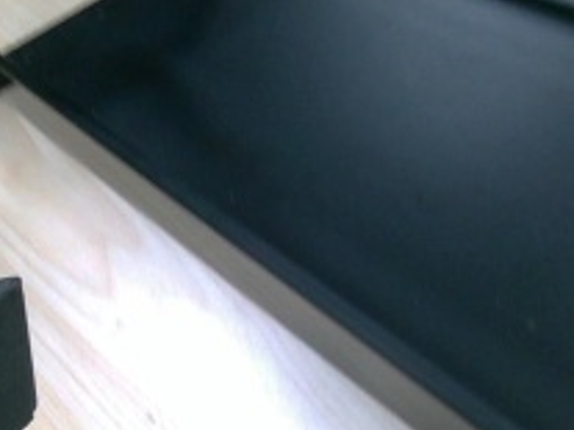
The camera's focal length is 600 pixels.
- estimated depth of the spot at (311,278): 19.3 cm
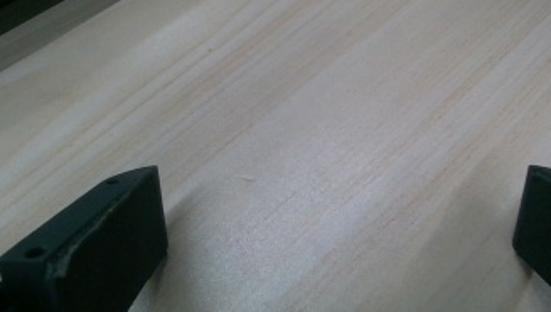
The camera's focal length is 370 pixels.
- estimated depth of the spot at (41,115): 13.2 cm
